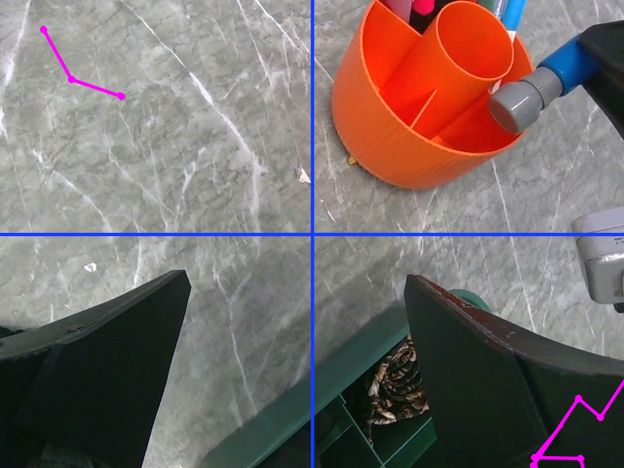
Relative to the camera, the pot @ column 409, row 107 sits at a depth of 29 cm.
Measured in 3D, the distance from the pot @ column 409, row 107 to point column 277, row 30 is 15 cm.
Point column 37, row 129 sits 27 cm from the camera.
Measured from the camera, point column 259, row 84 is 33 cm away.
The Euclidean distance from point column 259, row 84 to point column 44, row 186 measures 19 cm.
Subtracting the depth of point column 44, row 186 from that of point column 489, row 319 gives -17 cm.
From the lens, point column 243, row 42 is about 34 cm away.
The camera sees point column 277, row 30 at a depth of 35 cm.
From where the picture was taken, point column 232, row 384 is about 28 cm away.
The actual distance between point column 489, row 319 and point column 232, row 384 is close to 23 cm.
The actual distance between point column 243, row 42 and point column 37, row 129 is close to 18 cm.
